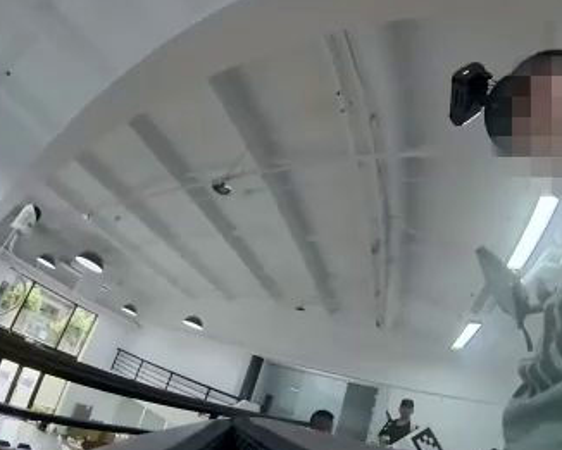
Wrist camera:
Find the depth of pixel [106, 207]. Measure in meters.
I'd say 4.395 m.
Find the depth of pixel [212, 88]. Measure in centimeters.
I'd say 229.4 cm.
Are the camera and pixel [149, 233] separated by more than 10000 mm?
no
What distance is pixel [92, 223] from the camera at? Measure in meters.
Approximately 4.757 m.
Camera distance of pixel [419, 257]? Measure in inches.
About 136.7 in.
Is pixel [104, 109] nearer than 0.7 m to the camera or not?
no
